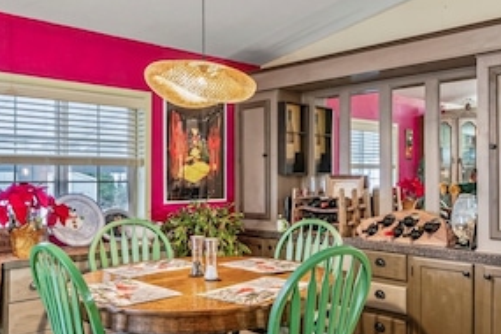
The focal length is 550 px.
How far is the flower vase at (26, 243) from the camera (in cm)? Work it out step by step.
Endpoints: (26, 224), (26, 259)
True span ≈ 21.4 cm
Span in the image = 259 - 224 = 35 px
Depth = focal length * true span / span in the image = 550 * 21.4 / 35 = 336.3 cm
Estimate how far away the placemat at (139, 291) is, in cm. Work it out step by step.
Endpoints: (95, 302), (180, 293)
True span ≈ 36.5 cm
Span in the image = sqrt((180 - 95)^2 + (302 - 293)^2) = 85 px
Depth = focal length * true span / span in the image = 550 * 36.5 / 85 = 236.2 cm
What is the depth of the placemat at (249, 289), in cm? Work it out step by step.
Endpoints: (208, 298), (286, 279)
True span ≈ 34.4 cm
Span in the image = sqrt((286 - 208)^2 + (298 - 279)^2) = 80 px
Depth = focal length * true span / span in the image = 550 * 34.4 / 80 = 236.5 cm
